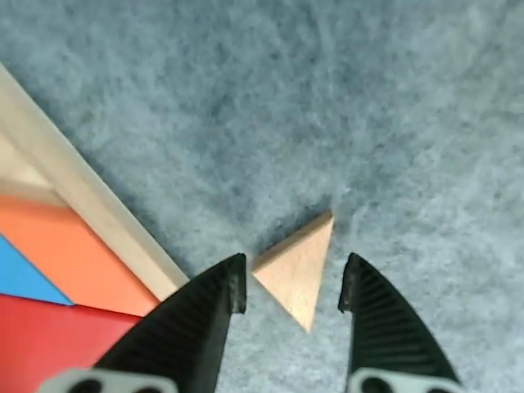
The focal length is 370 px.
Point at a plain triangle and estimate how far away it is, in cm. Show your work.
Pixel: (300, 270)
Edges: (255, 258), (322, 272)
Apparent size = sqrt((322 - 255)^2 + (272 - 258)^2) = 68 px
Physical size: about 2.4 cm
Distance = focal length * physical size / apparent size = 370 * 2.4 / 68 = 13.1 cm
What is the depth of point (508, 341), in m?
0.15
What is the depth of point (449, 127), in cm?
11.4
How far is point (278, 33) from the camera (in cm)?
10.4
